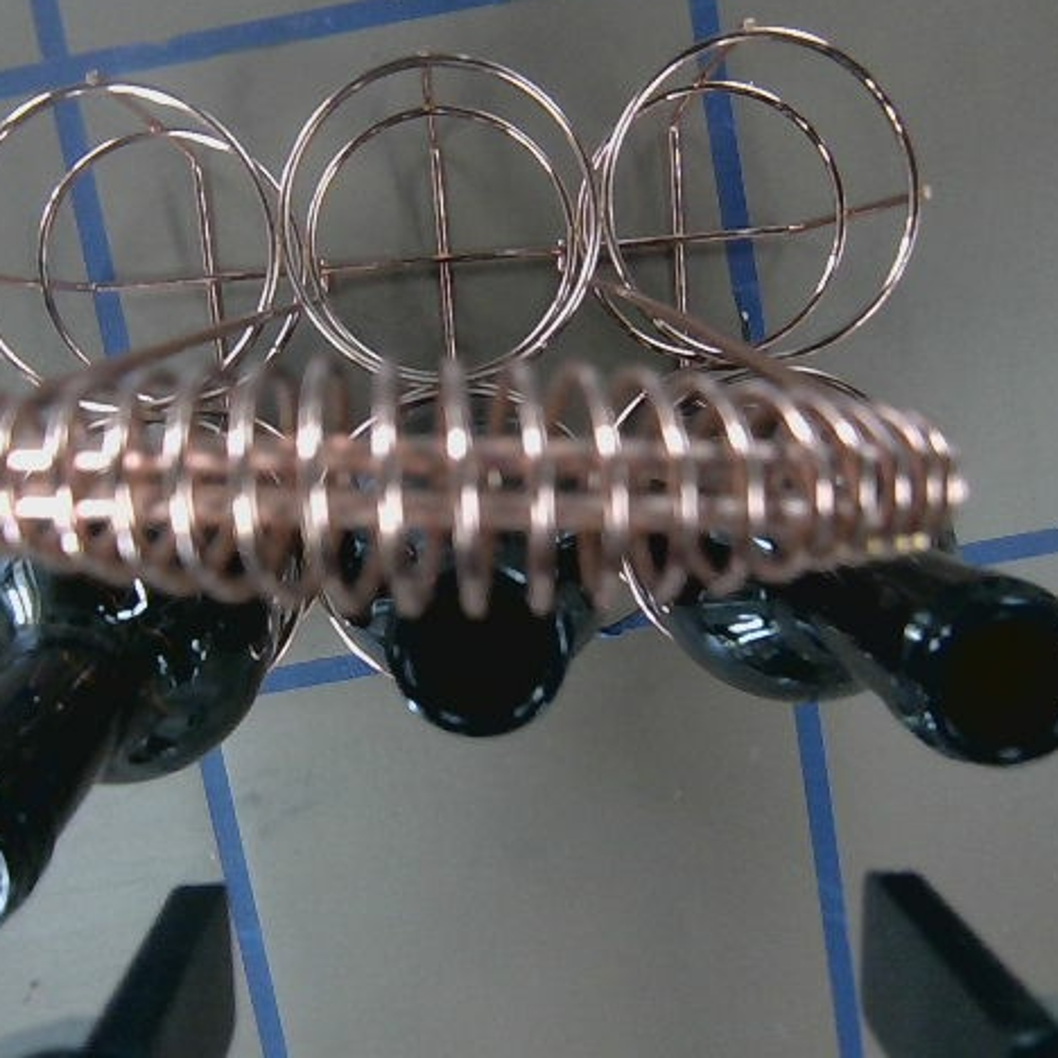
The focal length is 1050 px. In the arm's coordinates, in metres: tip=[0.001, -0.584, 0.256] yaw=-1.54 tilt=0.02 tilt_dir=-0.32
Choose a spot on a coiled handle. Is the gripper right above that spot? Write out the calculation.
Coiled handle: at (414, 482)
Going straight down, the gripper lands at: (493, 616)
Error right in the image ≈ -0.017 m
Error up in the image ≈ 0.065 m
Image right, in the arm's axes = (cos(yaw), sin(yaw)) = (cos(-1.54), sin(-1.54)) = (0.031, -1.000)
Image up, in the arm's axes = (-sin(yaw), cos(yaw)) = (1.000, 0.031)
Move = error right × image right + error up × image up = -0.017 × (0.031, -1.000) + 0.065 × (1.000, 0.031) = (0.064, 0.019) m
Target = tip + move = (0.001, -0.584) + (0.064, 0.019) = (0.065, -0.565) m
Length of the move = √(0.064² + 0.019²) = 0.067 m
Lined up (within 0.02 m)? 0.067 ≥ 0.02, so no
